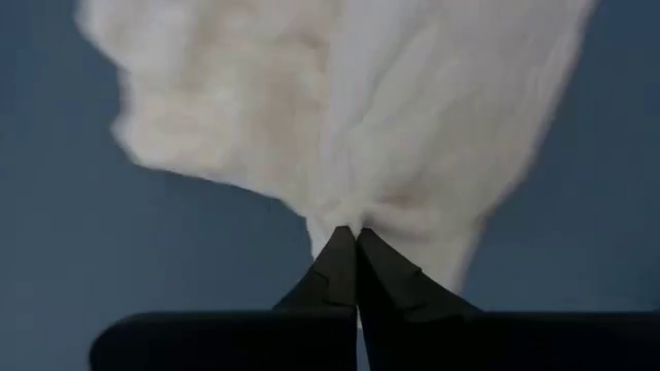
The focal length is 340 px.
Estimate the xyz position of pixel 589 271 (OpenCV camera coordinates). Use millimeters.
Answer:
(180, 58, 232)

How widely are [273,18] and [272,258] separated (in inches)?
6.39

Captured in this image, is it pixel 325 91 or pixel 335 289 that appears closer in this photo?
pixel 335 289

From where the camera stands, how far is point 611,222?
8.95 inches

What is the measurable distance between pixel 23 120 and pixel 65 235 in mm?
91

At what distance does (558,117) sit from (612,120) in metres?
0.033

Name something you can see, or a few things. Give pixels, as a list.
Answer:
- white cloth (356, 210)

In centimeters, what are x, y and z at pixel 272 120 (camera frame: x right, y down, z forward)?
(-3.9, -4.4, 21.7)

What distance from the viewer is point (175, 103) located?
222mm

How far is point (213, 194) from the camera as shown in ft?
0.802

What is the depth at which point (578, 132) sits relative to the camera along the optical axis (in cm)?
22.6

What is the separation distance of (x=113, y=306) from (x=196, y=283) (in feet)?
0.218

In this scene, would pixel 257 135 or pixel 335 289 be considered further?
pixel 257 135

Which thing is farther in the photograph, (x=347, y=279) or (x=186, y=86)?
(x=186, y=86)

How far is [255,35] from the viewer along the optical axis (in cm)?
21.3

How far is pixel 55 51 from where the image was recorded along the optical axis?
9.30 inches

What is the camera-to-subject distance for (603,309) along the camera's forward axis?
233mm

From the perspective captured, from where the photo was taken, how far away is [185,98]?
0.221 metres
